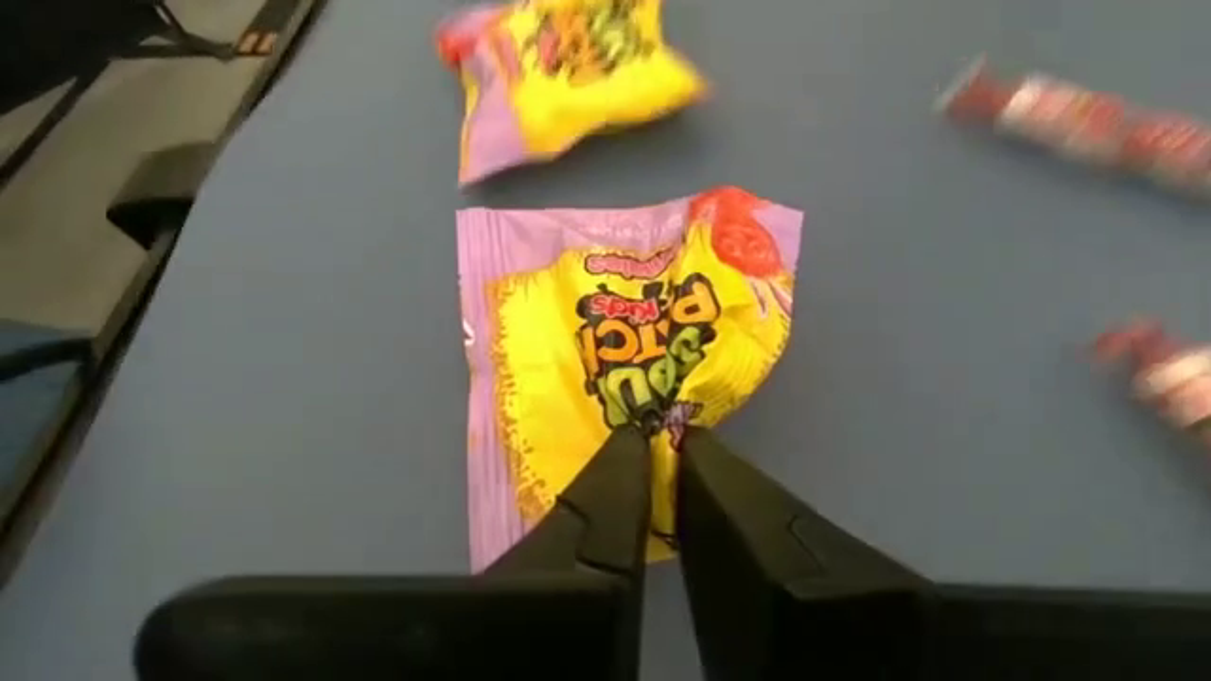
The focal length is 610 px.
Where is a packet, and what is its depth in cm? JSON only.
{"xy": [629, 301], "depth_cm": 11.8}
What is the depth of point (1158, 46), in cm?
17.7
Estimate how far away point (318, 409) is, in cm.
14.9
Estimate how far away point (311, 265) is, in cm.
17.3
